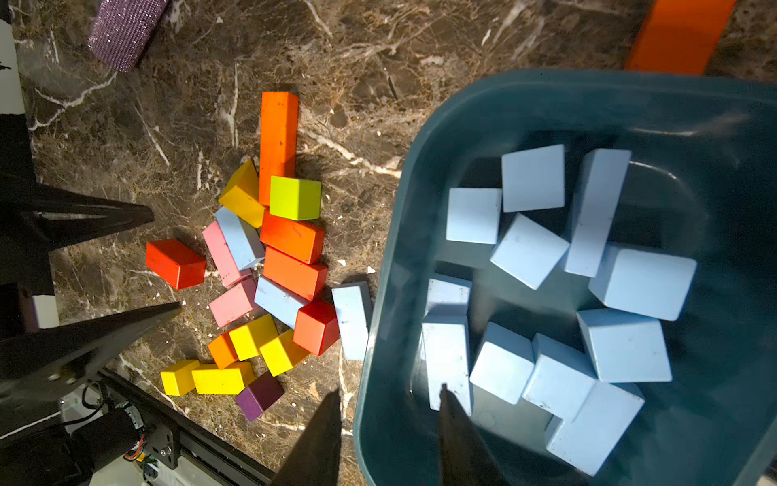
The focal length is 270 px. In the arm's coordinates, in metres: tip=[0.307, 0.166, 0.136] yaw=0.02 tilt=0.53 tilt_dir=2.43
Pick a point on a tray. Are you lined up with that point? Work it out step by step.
Tray: at (546, 82)
Spot straight below the gripper: (445, 312)
Offset right in the image ≈ 0.047 m
Offset up in the image ≈ 0.111 m
Image right, in the arm's axes = (cos(yaw), sin(yaw)) = (cos(0.02), sin(0.02)) = (1.000, 0.020)
Image up, in the arm's axes = (-sin(yaw), cos(yaw)) = (-0.020, 1.000)
Move = offset right · image right + offset up · image up = 0.047 · (1.000, 0.020) + 0.111 · (-0.020, 1.000) = (0.045, 0.112) m
Target = tip + move = (0.307, 0.166) + (0.045, 0.112) = (0.352, 0.278) m
Distance to move = √(0.045² + 0.112²) = 0.121 m
Lined up (within 0.02 m)? 0.121 ≥ 0.02, so no
